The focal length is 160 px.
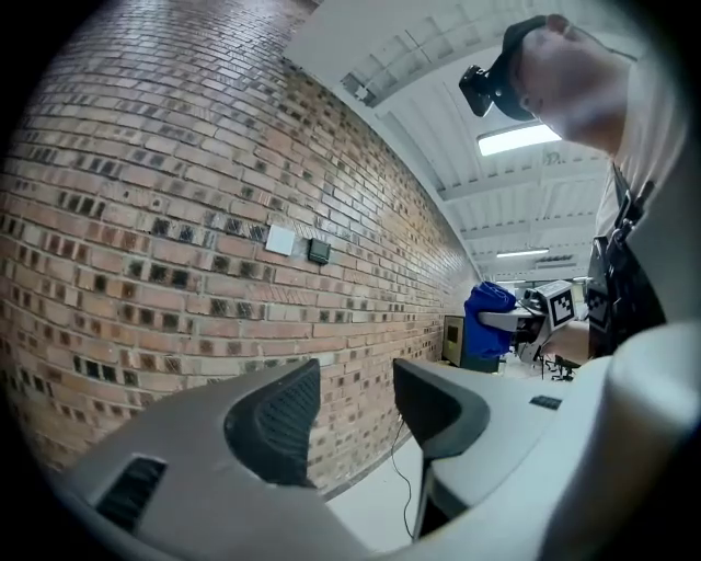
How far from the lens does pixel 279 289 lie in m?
0.53

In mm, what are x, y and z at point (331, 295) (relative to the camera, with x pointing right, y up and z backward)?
(-85, -66, -679)

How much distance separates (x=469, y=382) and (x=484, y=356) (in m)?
0.28

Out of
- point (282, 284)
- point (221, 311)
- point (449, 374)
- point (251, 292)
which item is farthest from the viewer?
point (282, 284)

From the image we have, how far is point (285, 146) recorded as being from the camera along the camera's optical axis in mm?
534

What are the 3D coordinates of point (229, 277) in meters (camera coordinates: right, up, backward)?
(-0.360, 0.005, -0.422)

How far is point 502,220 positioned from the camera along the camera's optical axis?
2369 millimetres

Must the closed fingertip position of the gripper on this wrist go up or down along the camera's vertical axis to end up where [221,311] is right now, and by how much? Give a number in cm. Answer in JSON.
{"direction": "down", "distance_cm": 4.0}

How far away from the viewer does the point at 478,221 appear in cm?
263.7

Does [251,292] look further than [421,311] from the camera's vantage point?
No

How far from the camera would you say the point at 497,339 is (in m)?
0.24

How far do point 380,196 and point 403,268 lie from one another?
0.50 m

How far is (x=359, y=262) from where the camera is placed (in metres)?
0.81

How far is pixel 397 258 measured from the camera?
41.33 inches

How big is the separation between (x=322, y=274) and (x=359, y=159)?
0.72 meters

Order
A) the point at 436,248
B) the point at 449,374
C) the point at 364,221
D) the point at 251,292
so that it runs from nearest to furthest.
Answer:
the point at 449,374, the point at 251,292, the point at 364,221, the point at 436,248

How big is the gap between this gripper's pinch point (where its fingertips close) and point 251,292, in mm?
479

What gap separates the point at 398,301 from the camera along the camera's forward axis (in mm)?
1040

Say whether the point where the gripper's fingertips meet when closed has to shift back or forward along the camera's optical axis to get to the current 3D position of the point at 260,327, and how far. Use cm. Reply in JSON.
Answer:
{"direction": "forward", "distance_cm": 36.8}

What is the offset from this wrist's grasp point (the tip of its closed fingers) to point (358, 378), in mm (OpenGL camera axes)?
(27, -453, -660)

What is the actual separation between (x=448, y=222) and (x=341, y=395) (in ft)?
8.04

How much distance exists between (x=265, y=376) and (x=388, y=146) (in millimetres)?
1532

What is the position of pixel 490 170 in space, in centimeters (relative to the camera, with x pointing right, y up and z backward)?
(170.4, 134.8, -145.9)

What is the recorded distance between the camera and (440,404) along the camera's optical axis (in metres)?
0.06

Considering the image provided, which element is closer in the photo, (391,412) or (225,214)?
(225,214)

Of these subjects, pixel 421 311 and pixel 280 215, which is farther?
pixel 421 311

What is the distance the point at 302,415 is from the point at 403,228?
122.0 centimetres
